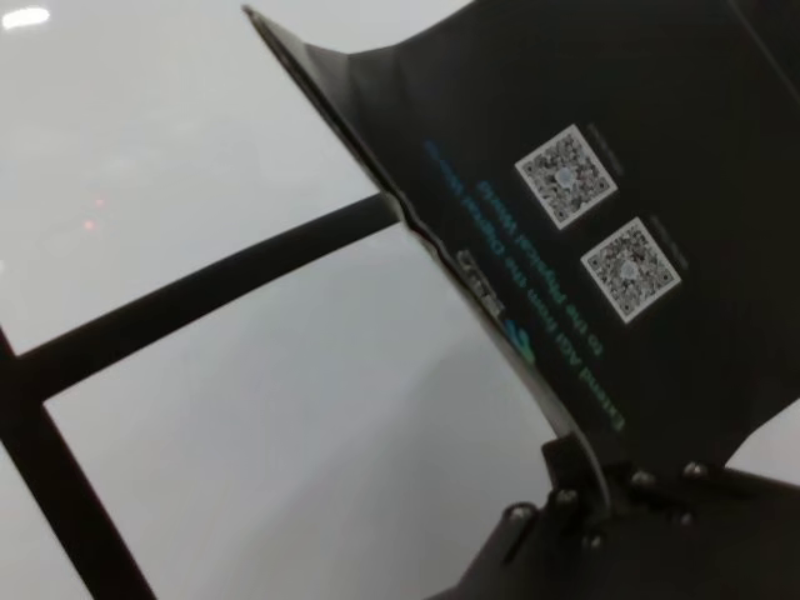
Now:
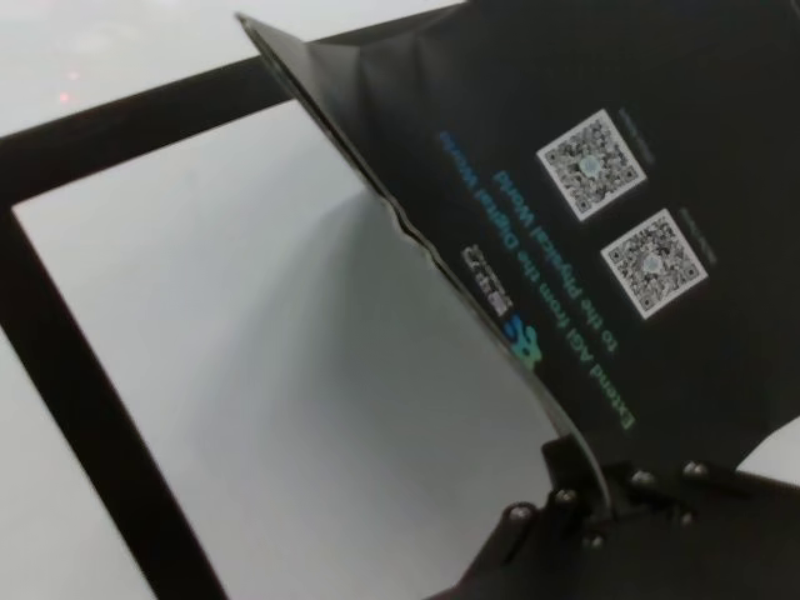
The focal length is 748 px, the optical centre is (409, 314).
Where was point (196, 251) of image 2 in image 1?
[191, 419]
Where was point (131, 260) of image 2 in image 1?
[138, 432]
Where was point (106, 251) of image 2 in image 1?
[118, 428]
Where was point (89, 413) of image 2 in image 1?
[103, 564]
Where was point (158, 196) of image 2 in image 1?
[160, 377]
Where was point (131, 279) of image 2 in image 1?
[138, 448]
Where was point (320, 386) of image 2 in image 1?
[295, 526]
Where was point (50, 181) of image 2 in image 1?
[74, 375]
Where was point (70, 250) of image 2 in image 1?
[89, 430]
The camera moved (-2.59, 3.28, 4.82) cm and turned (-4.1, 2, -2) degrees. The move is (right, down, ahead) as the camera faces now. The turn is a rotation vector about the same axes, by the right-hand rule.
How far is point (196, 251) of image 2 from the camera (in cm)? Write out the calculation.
In image 1: (191, 419)
Lens distortion: small
With the camera's turn undone = (191, 419) rotated by (4.1, -2, 2) degrees = (161, 358)
Parallax in y = 358 - 251 = 107 px
Pixels from centre = 358 - 314 = 44 px
Depth = (focal length * move down - pixels from centre * move ahead) / parallax = (748 * 3.28 - 44 * 4.82) / 107 = (2453.44 - 212.08) / 107 = 2241.36 / 107 = 20.9 cm
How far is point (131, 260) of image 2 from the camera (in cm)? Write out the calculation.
In image 1: (138, 432)
Lens distortion: small
With the camera's turn undone = (138, 432) rotated by (4.1, -2, 2) degrees = (107, 369)
Parallax in y = 369 - 260 = 109 px
Pixels from centre = 369 - 314 = 55 px
Depth = (focal length * move down - pixels from centre * move ahead) / parallax = (748 * 3.28 - 55 * 4.82) / 109 = (2453.44 - 265.1) / 109 = 2188.34 / 109 = 20.1 cm
